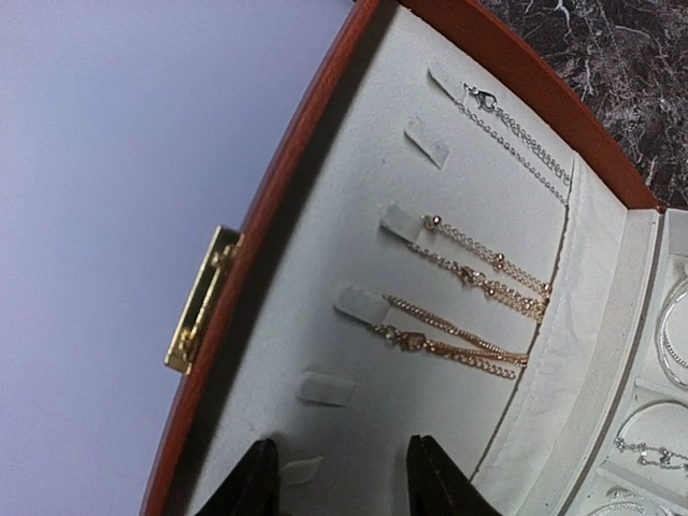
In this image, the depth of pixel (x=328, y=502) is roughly 0.103 metres.
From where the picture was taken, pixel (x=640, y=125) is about 0.202 metres away.
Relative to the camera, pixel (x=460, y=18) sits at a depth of 0.100 metres.
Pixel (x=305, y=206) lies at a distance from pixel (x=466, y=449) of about 0.107 metres.
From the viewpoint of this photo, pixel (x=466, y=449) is 0.122 metres away.
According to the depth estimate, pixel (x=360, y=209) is 0.100 metres from the camera.
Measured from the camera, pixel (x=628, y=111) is 0.212 metres away.
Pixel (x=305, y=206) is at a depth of 0.094 metres.
